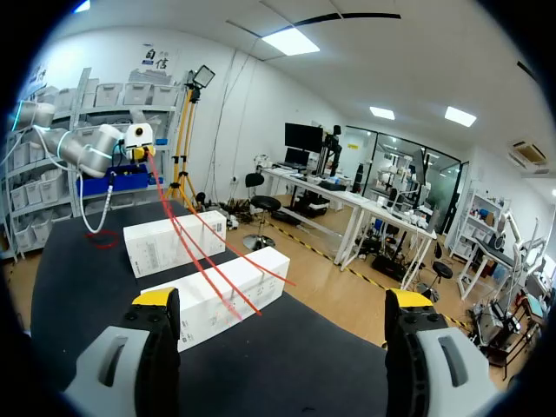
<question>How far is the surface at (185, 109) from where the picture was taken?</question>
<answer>about 147.3 cm</answer>
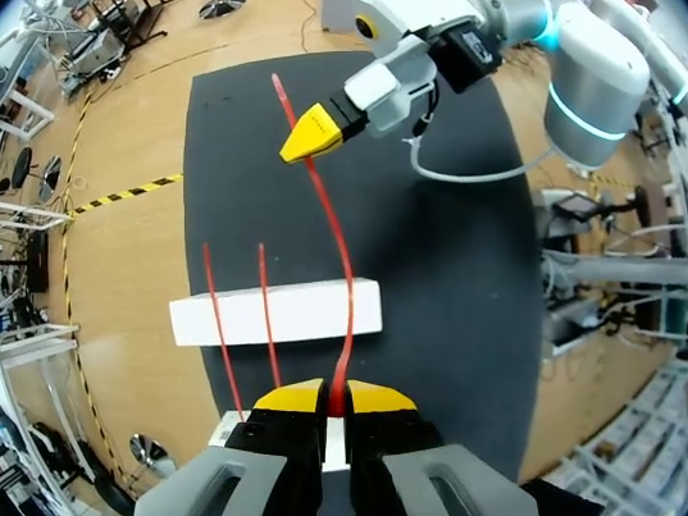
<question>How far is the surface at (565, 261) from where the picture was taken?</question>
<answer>about 94.9 cm</answer>
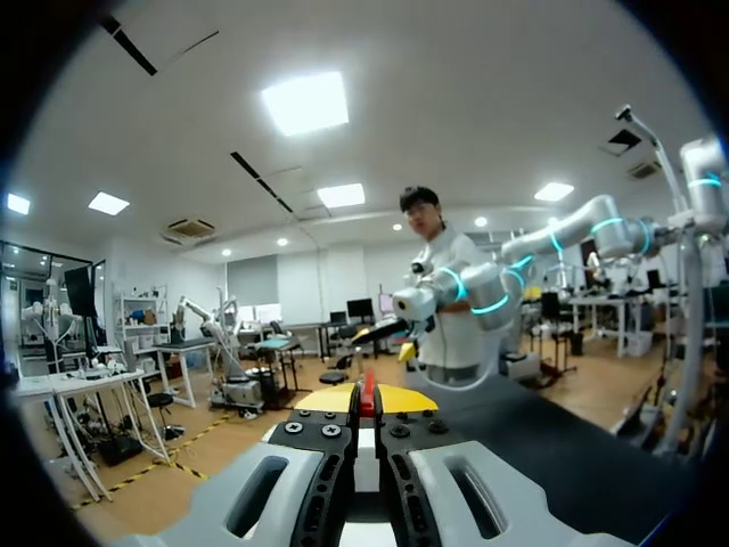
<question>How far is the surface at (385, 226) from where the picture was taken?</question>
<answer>about 440.2 cm</answer>
